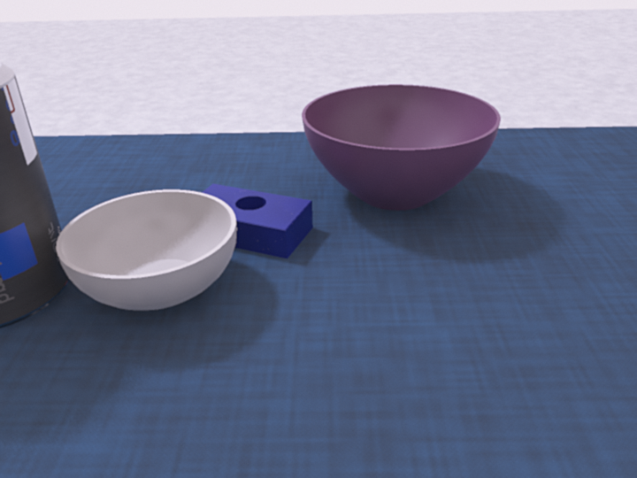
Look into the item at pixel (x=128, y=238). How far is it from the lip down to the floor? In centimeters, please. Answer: 3.1 centimetres
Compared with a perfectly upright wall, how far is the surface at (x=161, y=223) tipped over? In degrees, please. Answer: 30 degrees
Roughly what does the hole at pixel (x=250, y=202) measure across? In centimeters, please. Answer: 1.8 centimetres
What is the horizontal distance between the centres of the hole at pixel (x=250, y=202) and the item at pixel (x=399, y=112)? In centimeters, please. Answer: 10.0 centimetres
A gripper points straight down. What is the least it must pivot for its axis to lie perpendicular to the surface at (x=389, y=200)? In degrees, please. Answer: 47 degrees
